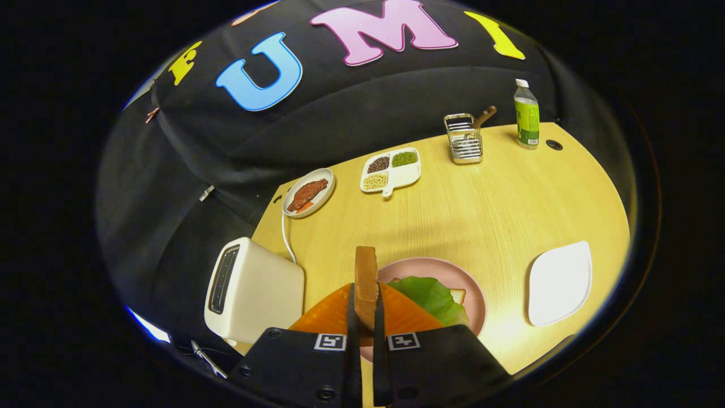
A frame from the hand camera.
Is it the spot at pixel x=390, y=271 or the spot at pixel x=438, y=154 that's farther from the camera? the spot at pixel x=438, y=154
When you look at this photo, can you tell me which of the two, the spot at pixel x=381, y=338 or the spot at pixel x=268, y=271, is positioned farther away from the camera that took it? the spot at pixel x=268, y=271
please estimate depth for the spot at pixel x=433, y=180 39.2 cm
Which has the lower depth value, the spot at pixel x=340, y=111 or the spot at pixel x=362, y=242? the spot at pixel x=362, y=242
What's the straight distance from the spot at pixel x=390, y=271 over to the spot at pixel x=438, y=154? 37.0 cm
